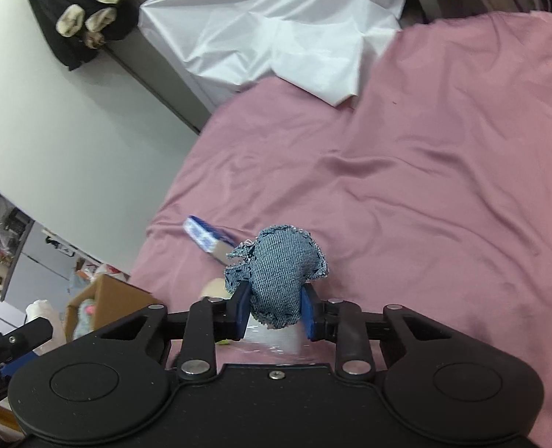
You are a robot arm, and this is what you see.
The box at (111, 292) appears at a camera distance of 0.26 meters.
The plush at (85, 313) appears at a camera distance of 0.28 meters.
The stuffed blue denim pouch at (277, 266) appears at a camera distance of 0.14 meters.
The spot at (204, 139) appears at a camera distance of 0.51 meters.
